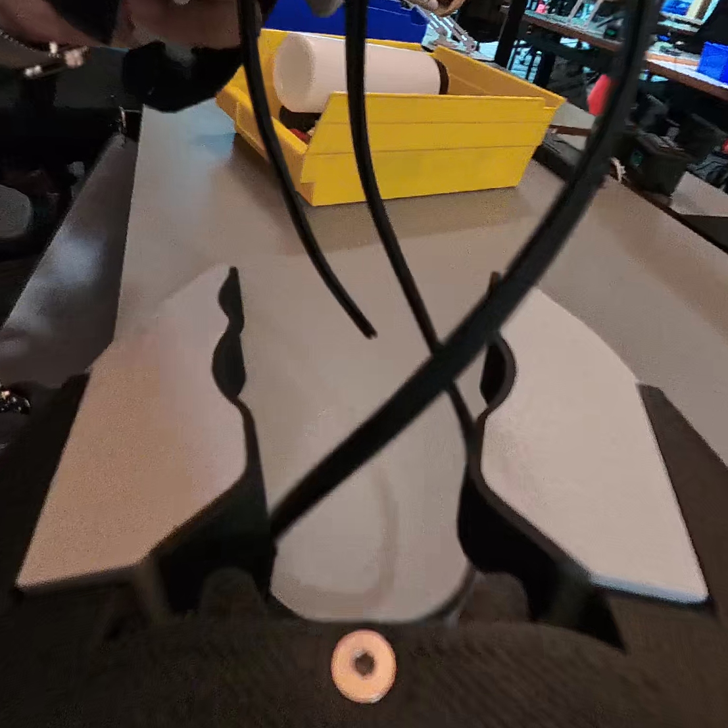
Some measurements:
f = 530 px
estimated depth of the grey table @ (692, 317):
43cm.
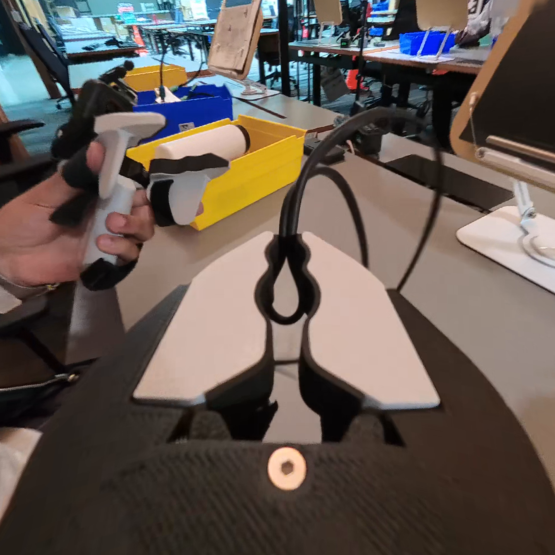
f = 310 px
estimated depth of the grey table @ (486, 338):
34cm.
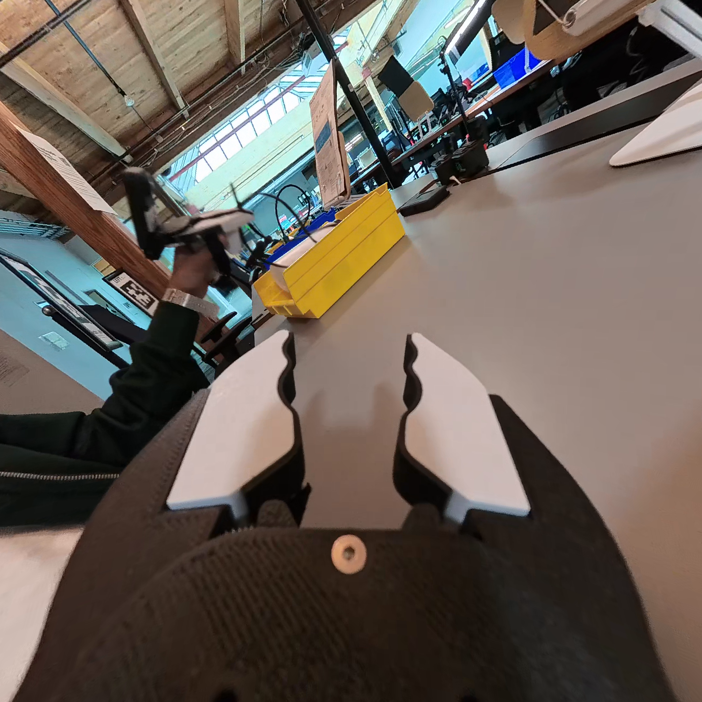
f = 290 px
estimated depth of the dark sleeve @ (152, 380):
46cm.
